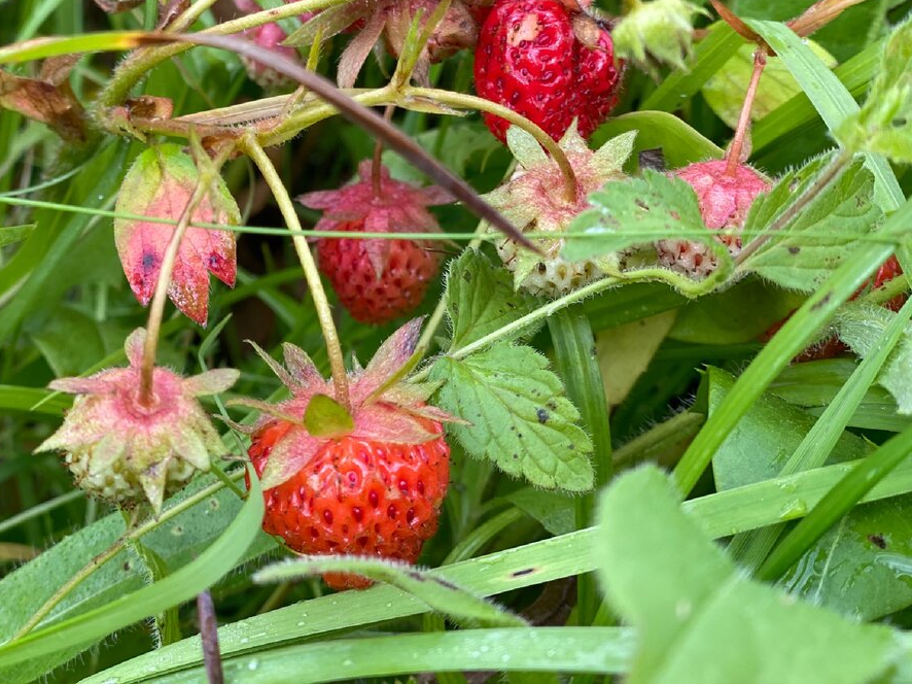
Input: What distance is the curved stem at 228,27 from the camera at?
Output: The estimated depth of the curved stem at 228,27 from the camera is 13.3cm.
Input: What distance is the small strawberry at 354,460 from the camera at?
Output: The estimated depth of the small strawberry at 354,460 from the camera is 11.6cm.
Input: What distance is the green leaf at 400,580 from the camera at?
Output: The estimated depth of the green leaf at 400,580 from the camera is 10.8cm.
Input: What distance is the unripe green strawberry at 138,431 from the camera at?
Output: The estimated depth of the unripe green strawberry at 138,431 from the camera is 11.4cm.
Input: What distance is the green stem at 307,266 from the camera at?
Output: The estimated depth of the green stem at 307,266 from the camera is 12.2cm.
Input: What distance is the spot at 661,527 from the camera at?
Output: The estimated depth of the spot at 661,527 from the camera is 9.6cm.
